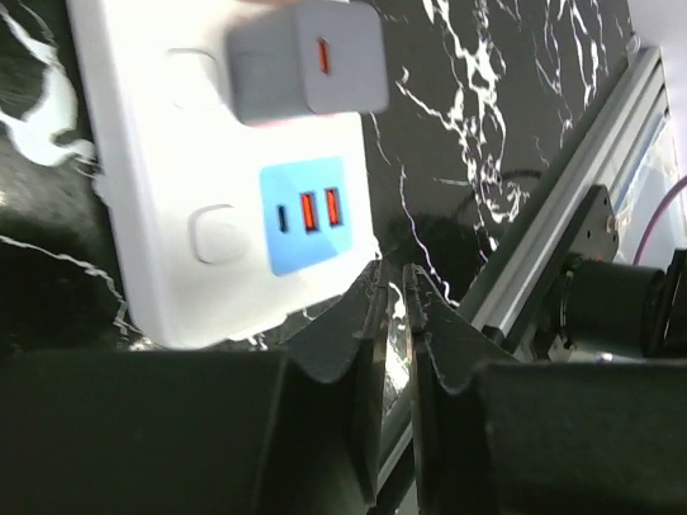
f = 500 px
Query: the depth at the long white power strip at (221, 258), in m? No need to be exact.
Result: 0.14 m
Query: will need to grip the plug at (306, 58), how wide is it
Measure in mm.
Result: 26 mm
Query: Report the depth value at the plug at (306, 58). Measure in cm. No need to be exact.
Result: 12 cm
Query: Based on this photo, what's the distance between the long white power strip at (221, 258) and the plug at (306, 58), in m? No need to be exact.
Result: 0.06 m
